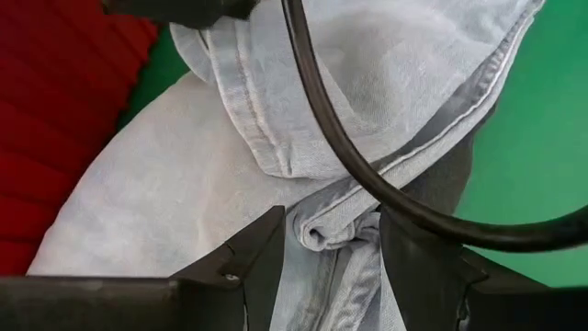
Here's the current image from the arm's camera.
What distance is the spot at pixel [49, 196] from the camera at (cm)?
about 24.4 centimetres
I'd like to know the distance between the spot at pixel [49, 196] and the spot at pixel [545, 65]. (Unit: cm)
about 45.5 centimetres
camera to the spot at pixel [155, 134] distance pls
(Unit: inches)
about 8.6 inches
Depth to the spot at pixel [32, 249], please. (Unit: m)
about 0.234 metres
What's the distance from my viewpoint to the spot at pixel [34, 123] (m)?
about 0.225 metres
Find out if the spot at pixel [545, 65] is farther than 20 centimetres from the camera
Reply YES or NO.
YES
